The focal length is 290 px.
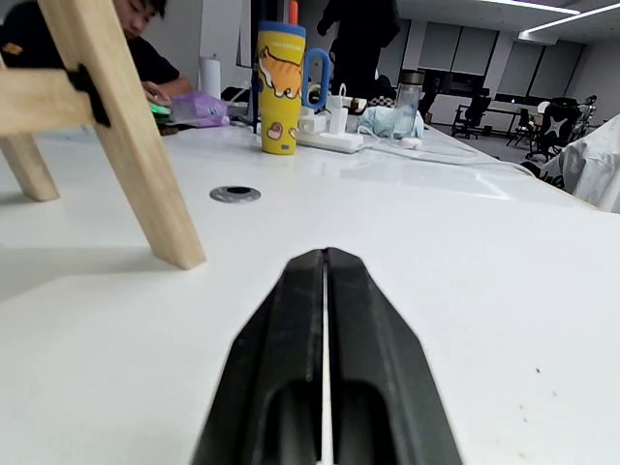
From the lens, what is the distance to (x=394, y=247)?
0.894 ft

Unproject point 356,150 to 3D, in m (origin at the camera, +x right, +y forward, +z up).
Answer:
(0.097, 0.690, 0.226)

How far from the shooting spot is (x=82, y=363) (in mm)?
136

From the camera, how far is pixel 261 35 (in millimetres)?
502

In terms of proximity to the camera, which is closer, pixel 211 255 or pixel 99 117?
pixel 99 117

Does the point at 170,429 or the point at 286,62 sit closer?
the point at 170,429

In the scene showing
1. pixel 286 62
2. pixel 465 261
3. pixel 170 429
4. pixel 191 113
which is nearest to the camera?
pixel 170 429

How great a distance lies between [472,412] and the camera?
13.5cm

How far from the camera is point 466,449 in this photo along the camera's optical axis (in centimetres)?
12.0

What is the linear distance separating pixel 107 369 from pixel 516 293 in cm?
26.7

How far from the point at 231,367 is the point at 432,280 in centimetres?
20.0

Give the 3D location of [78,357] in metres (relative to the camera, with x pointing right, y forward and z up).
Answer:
(-0.112, 0.138, -0.052)

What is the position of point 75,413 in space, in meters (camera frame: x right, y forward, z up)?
(-0.096, 0.117, -0.067)

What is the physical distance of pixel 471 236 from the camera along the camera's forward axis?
310 mm

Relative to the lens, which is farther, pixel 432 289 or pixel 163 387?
pixel 432 289

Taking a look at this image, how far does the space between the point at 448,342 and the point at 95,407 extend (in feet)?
0.576

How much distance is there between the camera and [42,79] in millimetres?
133

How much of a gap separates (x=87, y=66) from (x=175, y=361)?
0.151m

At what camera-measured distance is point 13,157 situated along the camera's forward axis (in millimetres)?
260

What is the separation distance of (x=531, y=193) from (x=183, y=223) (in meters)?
0.553

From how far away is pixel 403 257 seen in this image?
0.844ft

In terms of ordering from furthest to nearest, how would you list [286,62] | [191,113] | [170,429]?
[191,113], [286,62], [170,429]

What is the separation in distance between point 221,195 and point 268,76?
0.302 m
